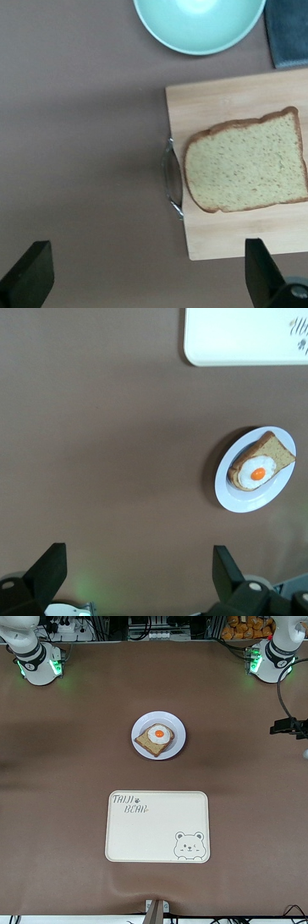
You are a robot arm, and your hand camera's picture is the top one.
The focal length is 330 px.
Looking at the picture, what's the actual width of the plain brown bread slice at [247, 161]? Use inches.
5.5 inches

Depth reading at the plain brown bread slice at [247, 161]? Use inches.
15.2 inches

